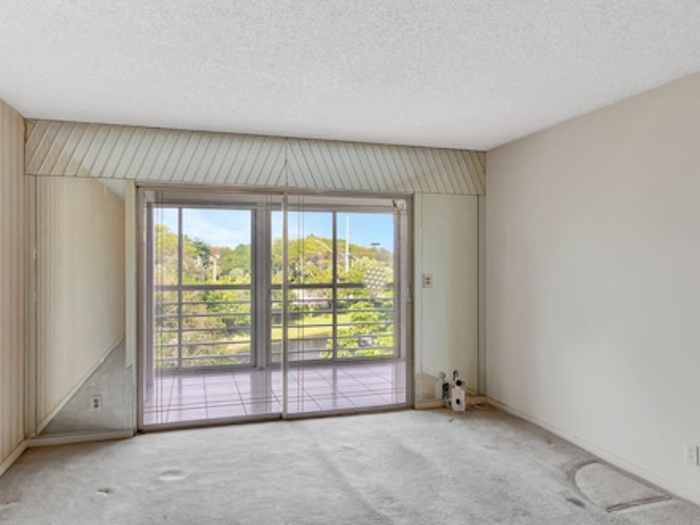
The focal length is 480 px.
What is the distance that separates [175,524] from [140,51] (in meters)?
2.49

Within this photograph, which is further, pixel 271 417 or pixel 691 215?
pixel 271 417

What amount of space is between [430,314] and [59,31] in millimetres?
3624

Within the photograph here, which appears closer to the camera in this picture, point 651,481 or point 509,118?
point 651,481

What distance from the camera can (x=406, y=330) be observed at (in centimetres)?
467

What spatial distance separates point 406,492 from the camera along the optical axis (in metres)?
2.93

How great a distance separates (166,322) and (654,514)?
142 inches

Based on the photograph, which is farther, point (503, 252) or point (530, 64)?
point (503, 252)

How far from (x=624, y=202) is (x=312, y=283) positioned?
2.51 metres

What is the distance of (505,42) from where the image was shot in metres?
2.42

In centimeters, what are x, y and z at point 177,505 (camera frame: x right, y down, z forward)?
(-100, 140, 271)

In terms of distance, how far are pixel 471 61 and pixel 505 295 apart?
8.17 ft

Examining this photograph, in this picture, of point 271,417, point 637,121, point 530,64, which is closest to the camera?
point 530,64

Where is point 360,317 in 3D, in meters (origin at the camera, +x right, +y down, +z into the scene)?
(0.09, 0.53, 4.60)

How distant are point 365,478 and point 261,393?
1.51 m

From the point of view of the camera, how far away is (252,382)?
4324 millimetres

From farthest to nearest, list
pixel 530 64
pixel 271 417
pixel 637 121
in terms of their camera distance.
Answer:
pixel 271 417, pixel 637 121, pixel 530 64

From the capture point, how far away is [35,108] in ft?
11.0

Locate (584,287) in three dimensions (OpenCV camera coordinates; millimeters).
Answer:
(1734, 185, 3657)

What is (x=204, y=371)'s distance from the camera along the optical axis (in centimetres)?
421

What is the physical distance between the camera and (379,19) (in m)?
2.18

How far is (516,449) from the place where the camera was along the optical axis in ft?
11.8

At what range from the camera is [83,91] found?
9.90 ft
